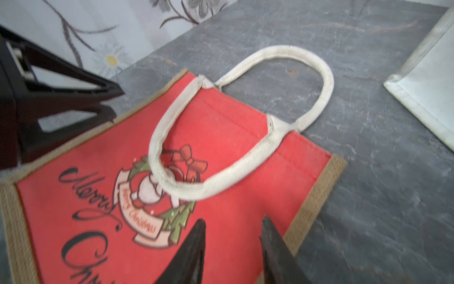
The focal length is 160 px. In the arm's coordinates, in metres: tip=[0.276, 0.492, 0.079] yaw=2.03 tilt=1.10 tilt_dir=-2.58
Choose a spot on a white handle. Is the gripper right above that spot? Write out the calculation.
White handle: pixel (188, 191)
Spot straight below the gripper: (243, 239)
Offset right in the image ≈ -0.052 m
Offset up in the image ≈ 0.038 m
Image right, in the arm's axes = (cos(yaw), sin(yaw)) = (cos(2.03), sin(2.03)) = (-0.443, 0.896)
Image up, in the arm's axes = (-sin(yaw), cos(yaw)) = (-0.896, -0.443)
Move = offset right × image right + offset up × image up = -0.052 × (-0.443, 0.896) + 0.038 × (-0.896, -0.443) = (-0.011, -0.063) m
Goal = tip + move = (0.276, 0.492) + (-0.011, -0.063) = (0.265, 0.429) m
Distance to move = √((-0.011)² + (-0.063)²) = 0.064 m
Lined up (within 0.02 m)? 0.064 ≥ 0.02, so no
